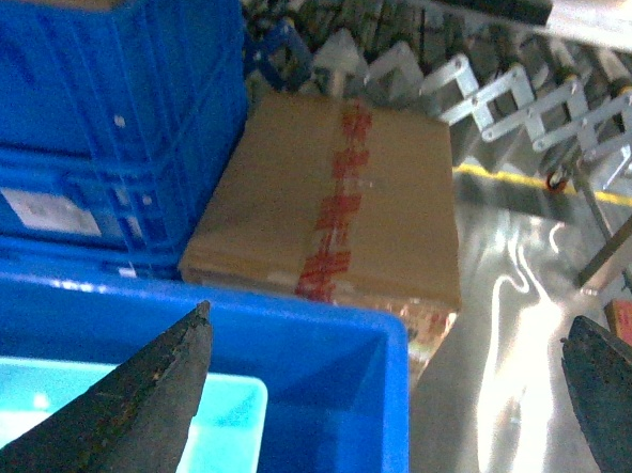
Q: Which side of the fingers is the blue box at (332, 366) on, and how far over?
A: 1.1 inches to the left
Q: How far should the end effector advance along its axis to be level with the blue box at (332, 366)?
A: 7.3 inches
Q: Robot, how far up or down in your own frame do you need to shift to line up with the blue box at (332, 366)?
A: 8.9 inches down
